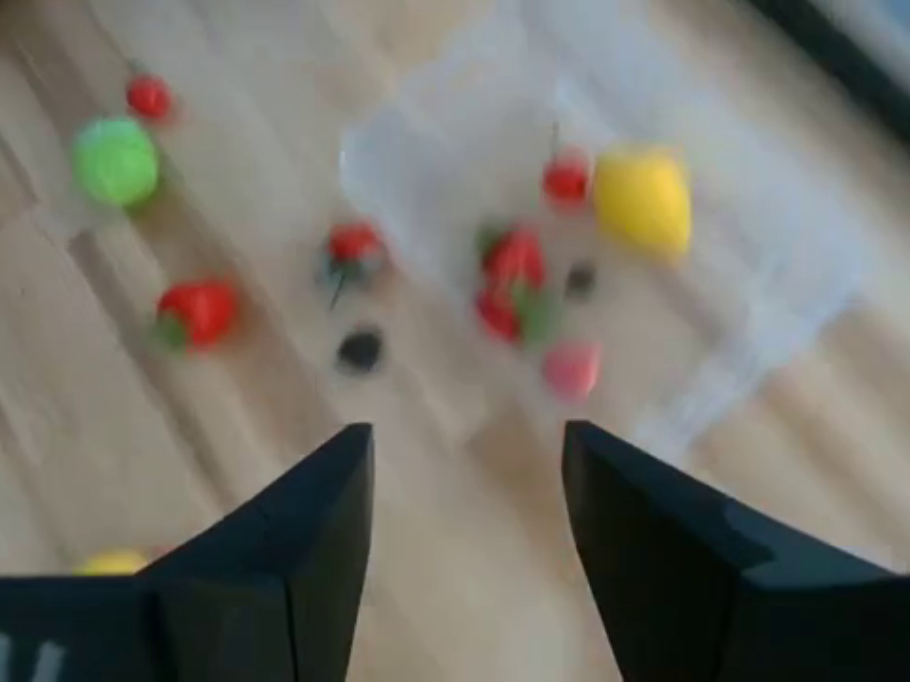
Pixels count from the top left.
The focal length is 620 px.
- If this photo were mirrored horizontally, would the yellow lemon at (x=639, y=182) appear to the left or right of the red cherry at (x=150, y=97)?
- left
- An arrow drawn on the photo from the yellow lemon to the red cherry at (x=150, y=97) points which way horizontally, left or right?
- left
